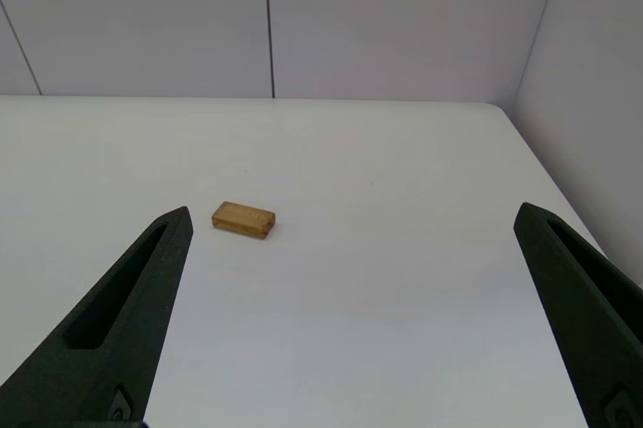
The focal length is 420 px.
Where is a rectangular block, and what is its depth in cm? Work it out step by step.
Position in the image: (250, 221)
Endpoints: (214, 212), (271, 226)
Apparent size = √((271 - 214)² + (226 - 212)²) = 59 px
Physical size ≈ 5.8 cm
Distance from the camera = focal length · physical size / apparent size = 420 · 5.8 / 59 = 41.3 cm
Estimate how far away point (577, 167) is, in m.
0.49
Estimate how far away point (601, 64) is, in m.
0.45
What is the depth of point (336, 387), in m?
0.28
